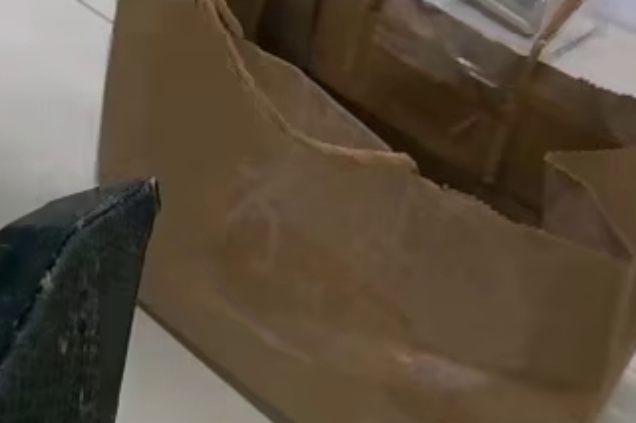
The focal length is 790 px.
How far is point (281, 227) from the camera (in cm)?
25.2
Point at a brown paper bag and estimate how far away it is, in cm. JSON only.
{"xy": [430, 302], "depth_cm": 22.7}
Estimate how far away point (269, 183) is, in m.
0.251
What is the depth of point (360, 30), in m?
0.305
